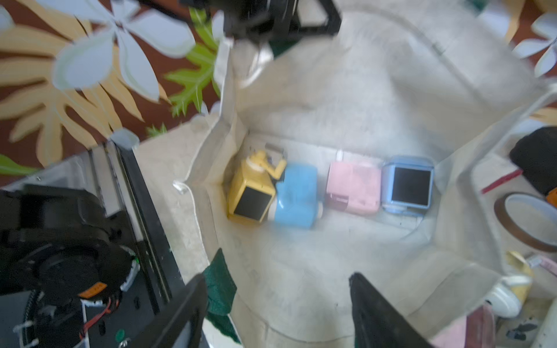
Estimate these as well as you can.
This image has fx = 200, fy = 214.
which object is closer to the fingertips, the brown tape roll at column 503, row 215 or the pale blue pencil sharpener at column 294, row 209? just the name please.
pale blue pencil sharpener
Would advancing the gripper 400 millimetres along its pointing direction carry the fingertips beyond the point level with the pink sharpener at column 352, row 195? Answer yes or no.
yes
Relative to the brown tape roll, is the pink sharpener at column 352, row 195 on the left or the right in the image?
left
